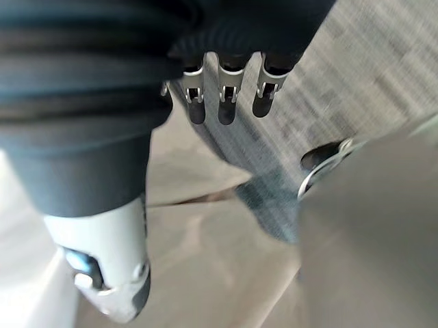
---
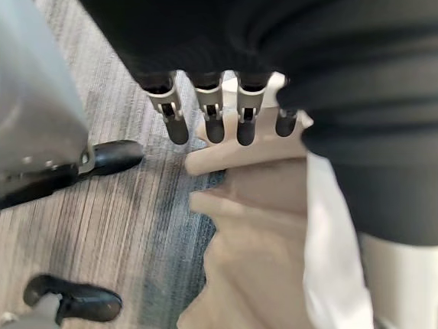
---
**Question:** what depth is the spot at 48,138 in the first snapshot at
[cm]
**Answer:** Around 4.7 cm

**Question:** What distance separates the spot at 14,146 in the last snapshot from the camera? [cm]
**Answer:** Around 18.7 cm

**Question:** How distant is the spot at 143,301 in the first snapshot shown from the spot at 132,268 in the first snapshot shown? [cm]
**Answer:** Around 2.5 cm

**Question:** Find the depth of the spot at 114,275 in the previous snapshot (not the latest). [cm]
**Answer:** Around 7.3 cm

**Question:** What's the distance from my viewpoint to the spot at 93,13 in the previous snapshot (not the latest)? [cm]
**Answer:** Around 3.8 cm

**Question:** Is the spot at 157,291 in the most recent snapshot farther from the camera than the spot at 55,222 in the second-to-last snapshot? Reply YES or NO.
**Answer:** YES

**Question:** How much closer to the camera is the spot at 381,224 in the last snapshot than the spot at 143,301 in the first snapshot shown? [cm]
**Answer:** 2.9 cm

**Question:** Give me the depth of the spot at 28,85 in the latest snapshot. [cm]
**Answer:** Around 15.5 cm

